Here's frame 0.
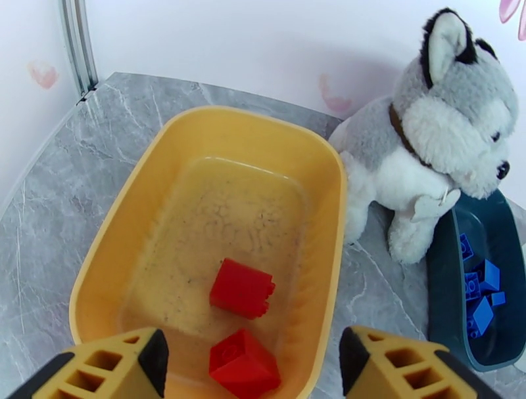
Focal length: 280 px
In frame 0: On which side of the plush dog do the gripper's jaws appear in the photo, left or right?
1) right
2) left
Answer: 2)
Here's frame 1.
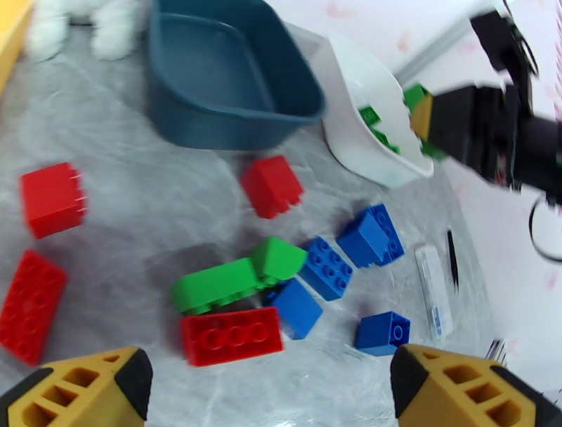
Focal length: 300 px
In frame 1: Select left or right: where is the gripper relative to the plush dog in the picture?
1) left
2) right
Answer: 2)
